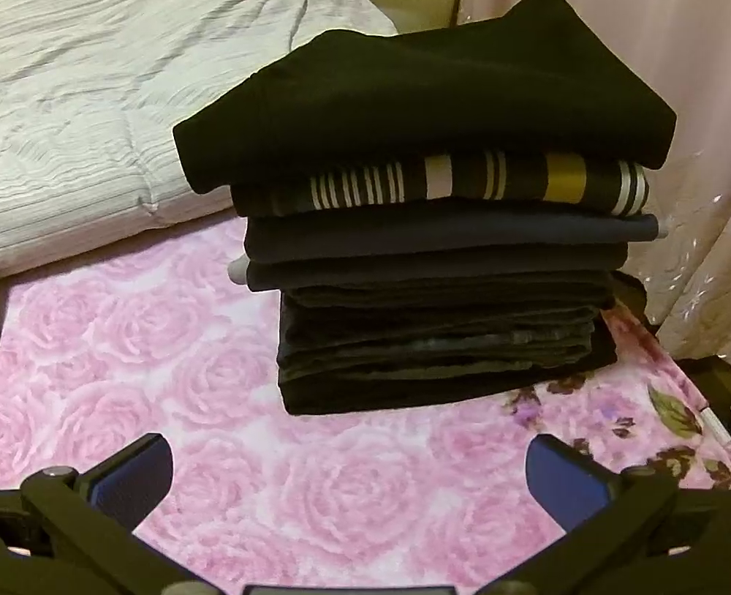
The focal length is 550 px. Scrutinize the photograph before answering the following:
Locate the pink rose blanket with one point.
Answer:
[140, 368]

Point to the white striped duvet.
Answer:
(17, 88)

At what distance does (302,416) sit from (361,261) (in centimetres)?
17.0

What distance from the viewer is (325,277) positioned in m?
0.46

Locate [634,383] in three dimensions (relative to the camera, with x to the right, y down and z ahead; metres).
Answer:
(0.288, 0.090, 0.527)

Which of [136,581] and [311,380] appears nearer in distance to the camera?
[136,581]

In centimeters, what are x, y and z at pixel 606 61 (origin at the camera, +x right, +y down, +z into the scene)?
(20.6, -20.3, 40.4)

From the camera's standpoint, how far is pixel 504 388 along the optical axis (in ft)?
1.73

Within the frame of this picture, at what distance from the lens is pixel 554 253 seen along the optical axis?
430 millimetres

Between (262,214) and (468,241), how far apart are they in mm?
159

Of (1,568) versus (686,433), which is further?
(686,433)

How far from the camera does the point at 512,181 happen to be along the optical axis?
0.38 meters

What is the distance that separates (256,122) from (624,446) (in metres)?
0.44

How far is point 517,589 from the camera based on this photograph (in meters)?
0.06

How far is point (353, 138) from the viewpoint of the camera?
35.4 cm

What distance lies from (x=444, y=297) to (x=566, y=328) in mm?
129

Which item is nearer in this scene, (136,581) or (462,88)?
(136,581)

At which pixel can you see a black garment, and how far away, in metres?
(419,88), 0.354 metres

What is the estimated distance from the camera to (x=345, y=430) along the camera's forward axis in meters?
0.51

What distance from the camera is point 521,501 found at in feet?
1.47
